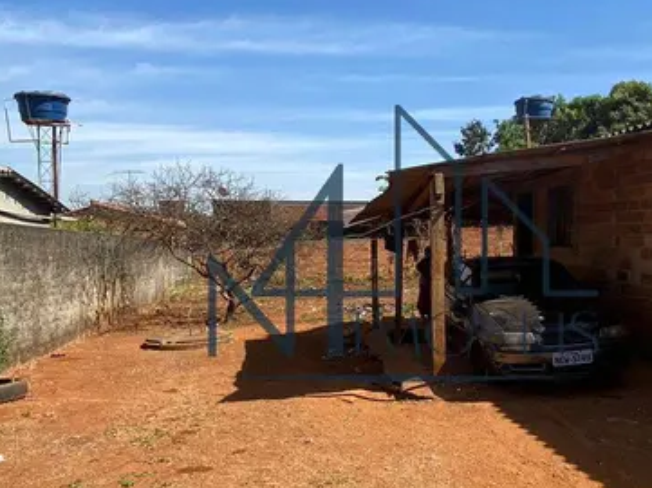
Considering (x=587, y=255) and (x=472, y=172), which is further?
(x=587, y=255)

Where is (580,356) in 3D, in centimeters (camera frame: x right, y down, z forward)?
(283, 125, 779)

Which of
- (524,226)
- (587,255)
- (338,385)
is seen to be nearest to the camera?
(338,385)

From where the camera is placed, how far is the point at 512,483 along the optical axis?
5.25 metres

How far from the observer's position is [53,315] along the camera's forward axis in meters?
12.4

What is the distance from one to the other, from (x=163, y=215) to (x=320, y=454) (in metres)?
12.1

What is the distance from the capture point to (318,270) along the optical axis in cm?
2424

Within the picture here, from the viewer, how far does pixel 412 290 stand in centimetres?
1844

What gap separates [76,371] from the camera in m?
10.7

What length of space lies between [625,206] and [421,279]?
3.12m

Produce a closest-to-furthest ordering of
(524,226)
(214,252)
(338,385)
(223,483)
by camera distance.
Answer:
(223,483) < (338,385) < (524,226) < (214,252)

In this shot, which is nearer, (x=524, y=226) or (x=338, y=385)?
(x=338, y=385)

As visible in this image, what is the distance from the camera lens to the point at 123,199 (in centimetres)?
1964

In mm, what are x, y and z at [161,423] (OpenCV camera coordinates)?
(-1600, 1802, 7519)

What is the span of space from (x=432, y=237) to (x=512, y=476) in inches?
159

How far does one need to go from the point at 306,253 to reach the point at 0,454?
1628 centimetres

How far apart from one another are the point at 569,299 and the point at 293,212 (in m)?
13.7

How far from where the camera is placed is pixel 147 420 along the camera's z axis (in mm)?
7696

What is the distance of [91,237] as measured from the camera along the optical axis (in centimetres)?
1462

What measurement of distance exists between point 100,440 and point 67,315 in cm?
676

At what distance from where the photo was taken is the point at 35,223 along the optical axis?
20142 mm

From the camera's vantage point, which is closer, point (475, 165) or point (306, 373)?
point (475, 165)

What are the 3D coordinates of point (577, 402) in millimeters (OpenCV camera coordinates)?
(2719, 1703, 7585)
